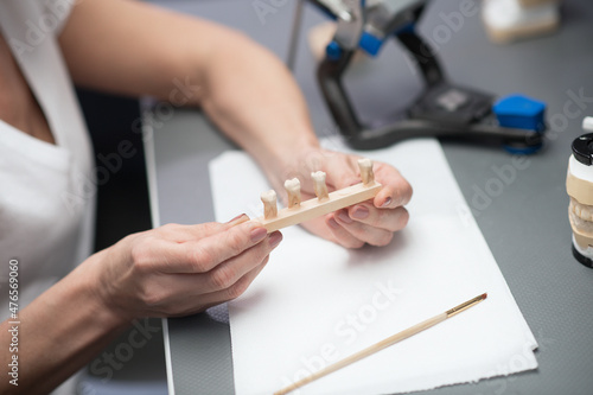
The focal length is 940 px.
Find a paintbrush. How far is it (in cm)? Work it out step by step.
Position in the image: (383, 343)
Opposite edges: (274, 393), (485, 295)
Apparent size = sqrt((485 - 274)^2 + (393 - 295)^2) = 233 px
Physical size ≈ 17.6 cm
Depth = focal length * physical size / apparent size = 940 * 17.6 / 233 = 71.0 cm
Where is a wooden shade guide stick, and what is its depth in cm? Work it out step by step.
Position in the image: (320, 206)
Opposite edges: (262, 224), (382, 186)
Apparent size = sqrt((382 - 262)^2 + (224 - 186)^2) = 126 px
Physical size ≈ 9.8 cm
Depth = focal length * physical size / apparent size = 940 * 9.8 / 126 = 73.1 cm
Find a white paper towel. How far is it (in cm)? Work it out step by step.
Position in the image: (374, 293)
Opposite edges: (229, 303), (516, 305)
Apparent size = sqrt((516 - 229)^2 + (305 - 303)^2) = 287 px
Physical size ≈ 22.7 cm
Depth = focal length * physical size / apparent size = 940 * 22.7 / 287 = 74.3 cm
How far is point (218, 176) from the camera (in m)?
0.891
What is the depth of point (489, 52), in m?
1.013
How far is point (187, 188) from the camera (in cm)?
88.8
